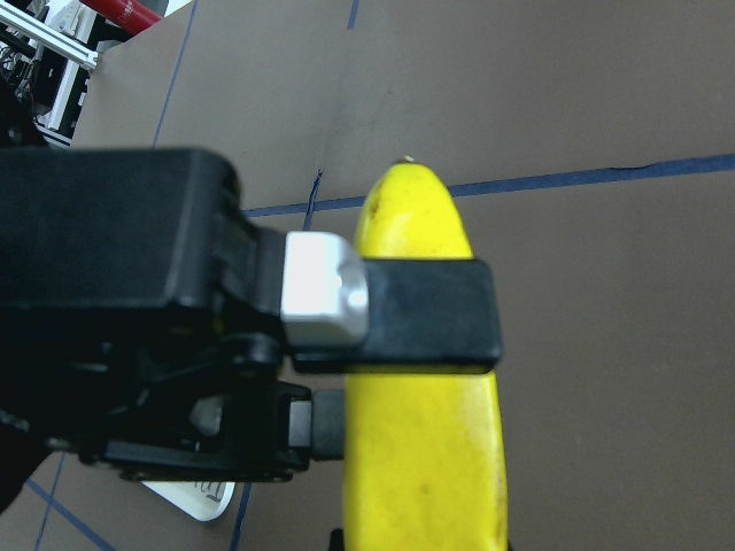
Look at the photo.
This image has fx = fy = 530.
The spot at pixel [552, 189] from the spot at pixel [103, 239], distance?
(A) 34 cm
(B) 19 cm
(A)
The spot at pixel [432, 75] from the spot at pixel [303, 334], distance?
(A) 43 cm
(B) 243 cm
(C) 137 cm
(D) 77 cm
(A)
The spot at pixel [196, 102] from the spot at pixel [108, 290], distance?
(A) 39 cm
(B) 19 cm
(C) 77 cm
(C)
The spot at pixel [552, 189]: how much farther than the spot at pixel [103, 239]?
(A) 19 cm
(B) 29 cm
(B)
